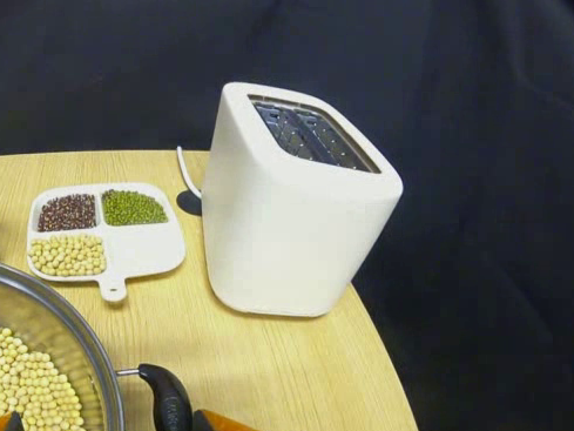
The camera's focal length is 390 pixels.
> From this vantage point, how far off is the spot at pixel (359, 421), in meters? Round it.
It's roughly 0.27 meters from the lens.
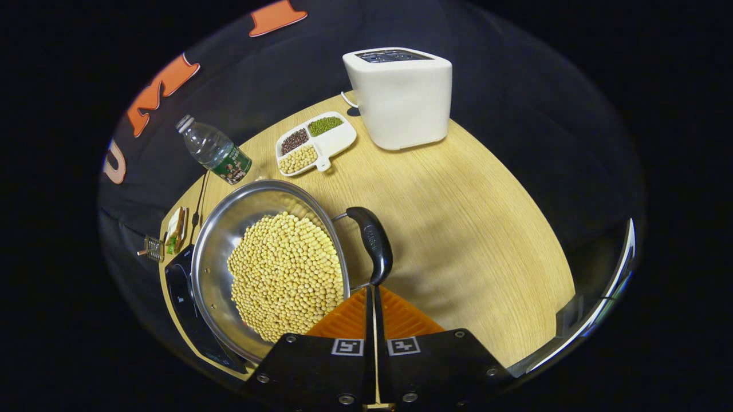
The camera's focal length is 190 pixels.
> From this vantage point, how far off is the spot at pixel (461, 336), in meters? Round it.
It's roughly 0.05 meters from the lens.
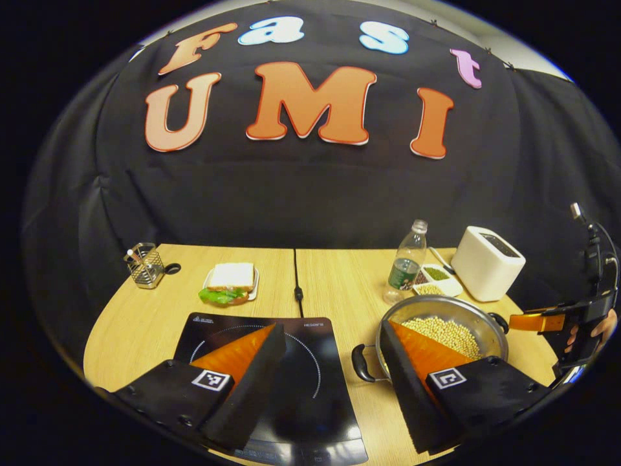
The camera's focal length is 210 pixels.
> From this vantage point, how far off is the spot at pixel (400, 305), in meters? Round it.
It's roughly 0.35 meters from the lens.
